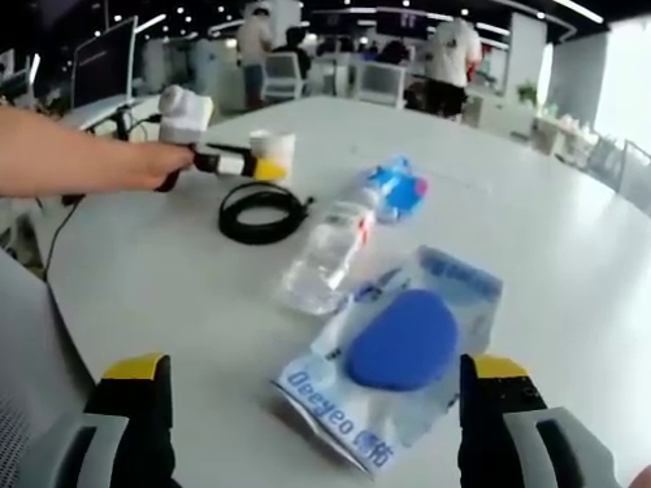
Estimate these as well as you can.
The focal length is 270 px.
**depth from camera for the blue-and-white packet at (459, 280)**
From the lens, the blue-and-white packet at (459, 280) is about 9.8 inches away.

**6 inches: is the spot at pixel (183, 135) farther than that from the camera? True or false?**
True.

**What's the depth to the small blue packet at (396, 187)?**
Looking through the camera, the small blue packet at (396, 187) is about 14.8 inches away.

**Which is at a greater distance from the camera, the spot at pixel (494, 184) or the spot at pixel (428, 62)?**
Of the two, the spot at pixel (494, 184) and the spot at pixel (428, 62), the farther is the spot at pixel (428, 62).

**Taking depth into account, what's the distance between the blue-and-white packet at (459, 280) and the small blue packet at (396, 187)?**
The 3D distance between the blue-and-white packet at (459, 280) and the small blue packet at (396, 187) comes to 6.9 inches.

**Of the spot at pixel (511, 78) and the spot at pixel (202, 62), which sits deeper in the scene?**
Ranking the spot at pixel (511, 78) and the spot at pixel (202, 62) by depth, the farther comes out as the spot at pixel (511, 78).

